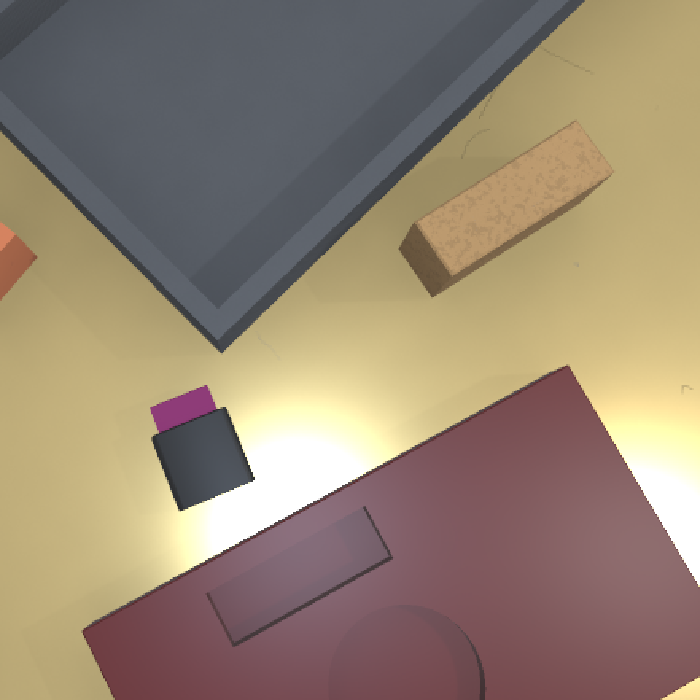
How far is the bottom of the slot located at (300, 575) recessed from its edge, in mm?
11

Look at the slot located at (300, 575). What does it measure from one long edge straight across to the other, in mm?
19

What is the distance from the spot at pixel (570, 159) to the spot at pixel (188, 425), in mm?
159

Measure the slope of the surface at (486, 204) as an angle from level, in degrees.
0

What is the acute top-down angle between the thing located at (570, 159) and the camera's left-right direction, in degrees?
34

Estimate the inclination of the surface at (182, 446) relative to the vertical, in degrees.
90

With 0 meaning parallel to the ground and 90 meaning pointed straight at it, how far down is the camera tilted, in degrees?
80

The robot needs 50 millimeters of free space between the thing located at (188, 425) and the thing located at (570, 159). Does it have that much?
Yes.

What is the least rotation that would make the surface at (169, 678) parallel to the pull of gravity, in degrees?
90

